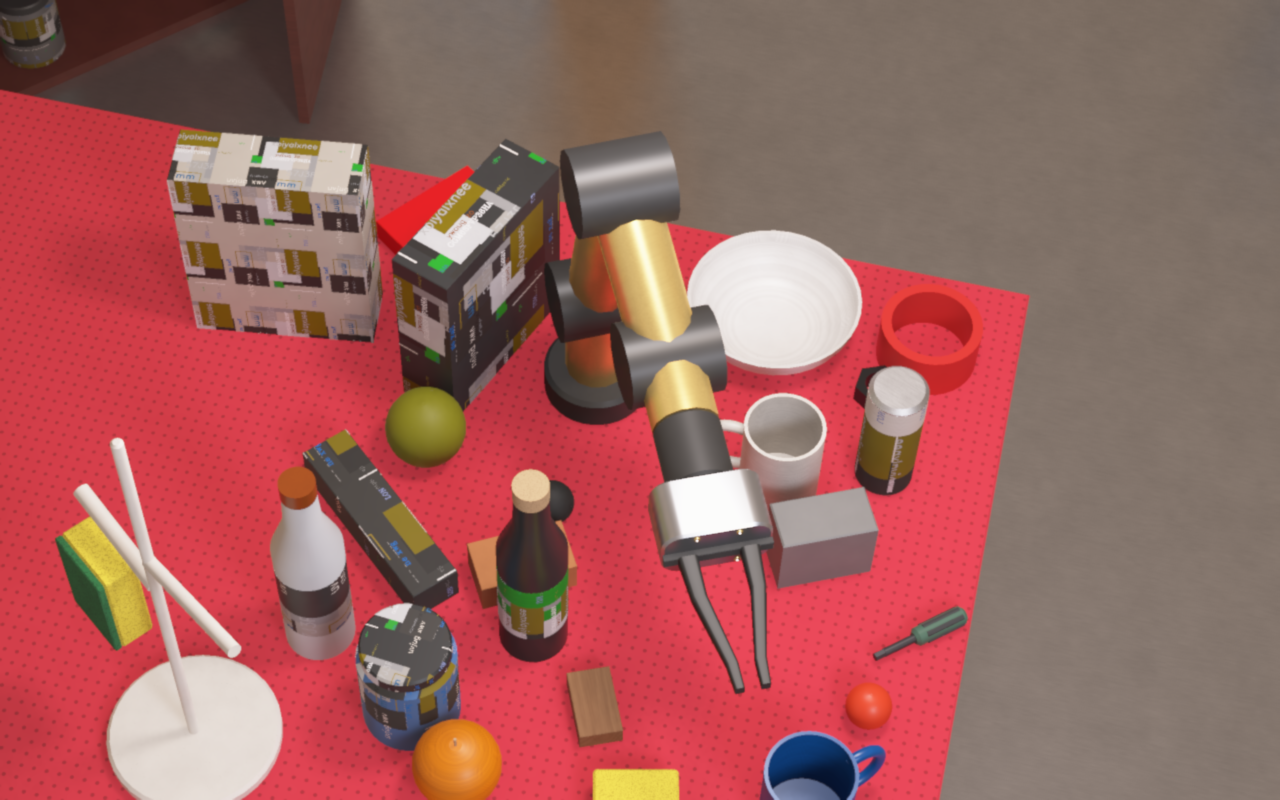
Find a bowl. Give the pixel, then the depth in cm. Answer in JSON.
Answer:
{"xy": [777, 300], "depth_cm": 226.8}

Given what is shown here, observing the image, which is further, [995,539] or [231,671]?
[995,539]

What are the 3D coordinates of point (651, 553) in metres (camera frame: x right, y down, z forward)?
(0.010, 0.137, 2.103)

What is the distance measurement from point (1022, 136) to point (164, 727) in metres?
1.682

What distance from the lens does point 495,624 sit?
2057 millimetres

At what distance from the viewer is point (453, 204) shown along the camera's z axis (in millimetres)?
2076

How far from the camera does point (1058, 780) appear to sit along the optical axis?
2666 mm

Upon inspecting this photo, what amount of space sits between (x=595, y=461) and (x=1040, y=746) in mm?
802

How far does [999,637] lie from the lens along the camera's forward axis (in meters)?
2.772

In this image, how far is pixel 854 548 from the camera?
6.749 feet

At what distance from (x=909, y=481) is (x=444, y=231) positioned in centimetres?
47.7

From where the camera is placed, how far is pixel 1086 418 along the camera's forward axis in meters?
2.959

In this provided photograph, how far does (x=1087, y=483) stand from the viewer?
2902mm

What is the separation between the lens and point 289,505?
186.3 centimetres

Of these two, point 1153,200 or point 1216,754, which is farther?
point 1153,200

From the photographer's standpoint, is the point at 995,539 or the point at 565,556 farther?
the point at 995,539

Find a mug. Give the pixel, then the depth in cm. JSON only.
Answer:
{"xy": [782, 438], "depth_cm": 214.6}

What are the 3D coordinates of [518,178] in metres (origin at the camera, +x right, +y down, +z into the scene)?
(-0.108, -0.196, 2.096)

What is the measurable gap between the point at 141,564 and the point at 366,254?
45.4 centimetres
